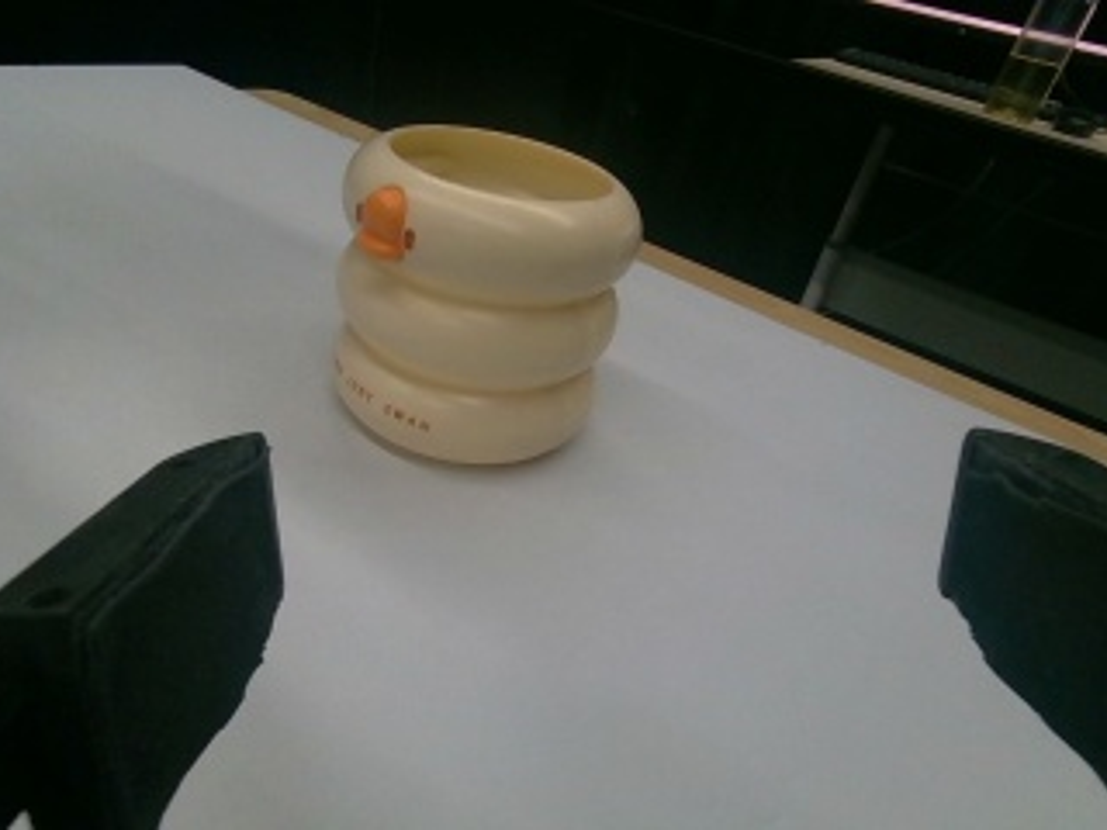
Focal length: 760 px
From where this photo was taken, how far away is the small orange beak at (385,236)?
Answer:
Depth: 22.6 centimeters.
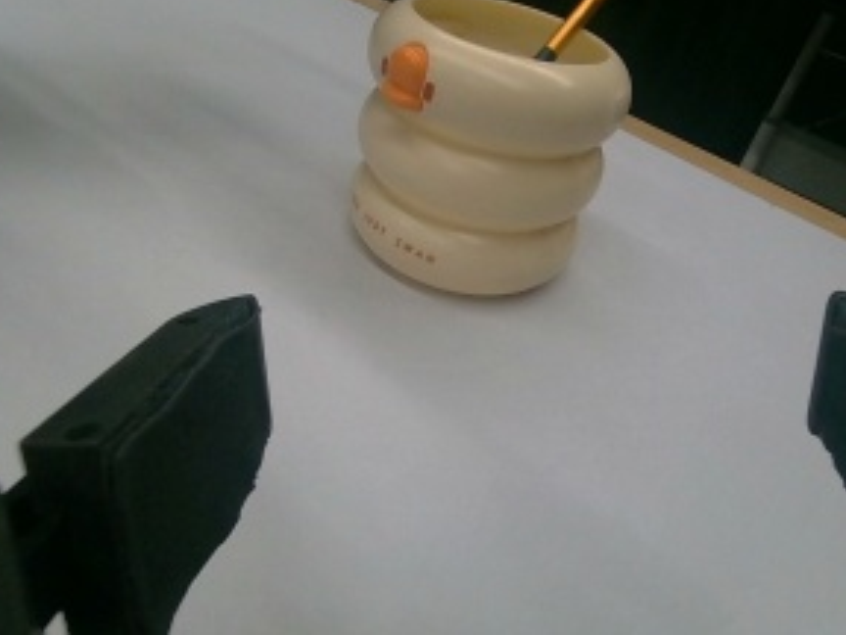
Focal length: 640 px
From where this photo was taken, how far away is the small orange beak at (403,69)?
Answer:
Depth: 21.3 centimeters.
